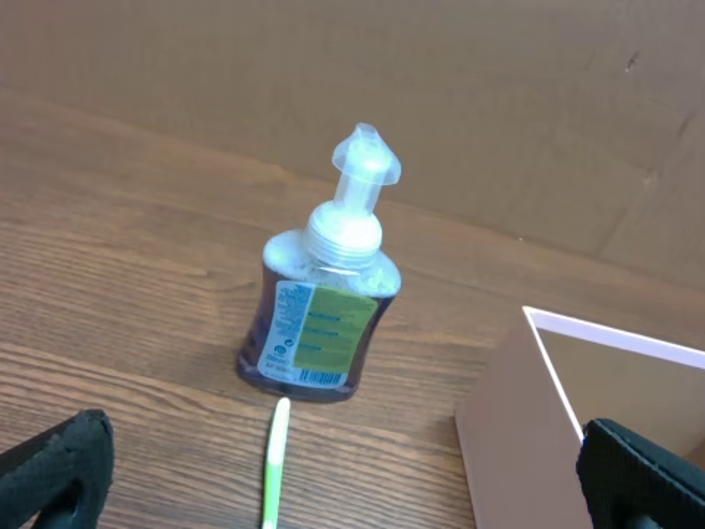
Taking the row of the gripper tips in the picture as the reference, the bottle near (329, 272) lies above it.
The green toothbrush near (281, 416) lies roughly 20.1 centimetres from the fingertips.
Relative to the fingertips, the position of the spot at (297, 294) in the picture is higher.
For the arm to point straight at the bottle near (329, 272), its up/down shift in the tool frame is 4.4 centimetres down.
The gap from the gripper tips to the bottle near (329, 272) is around 16.5 centimetres.
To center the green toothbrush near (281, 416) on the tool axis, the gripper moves 4.1 centimetres to the left and 13.3 centimetres down.
